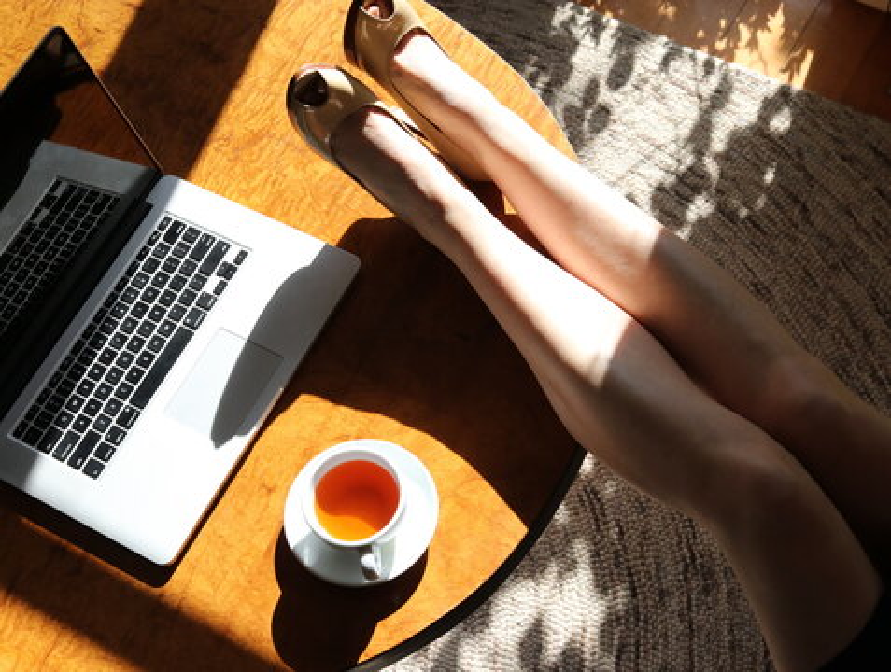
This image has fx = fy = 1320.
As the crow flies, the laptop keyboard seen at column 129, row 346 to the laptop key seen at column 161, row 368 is 0.04 meters.
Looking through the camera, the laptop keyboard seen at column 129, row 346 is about 1.32 meters away.
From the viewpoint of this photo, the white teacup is 1.22 meters away.
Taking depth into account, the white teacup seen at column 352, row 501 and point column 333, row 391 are 0.14 meters apart.
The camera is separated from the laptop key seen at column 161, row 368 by 1.31 meters.
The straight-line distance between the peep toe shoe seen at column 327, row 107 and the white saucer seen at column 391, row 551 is 0.46 meters.
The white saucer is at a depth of 1.20 meters.
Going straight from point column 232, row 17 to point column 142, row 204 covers 0.26 meters.
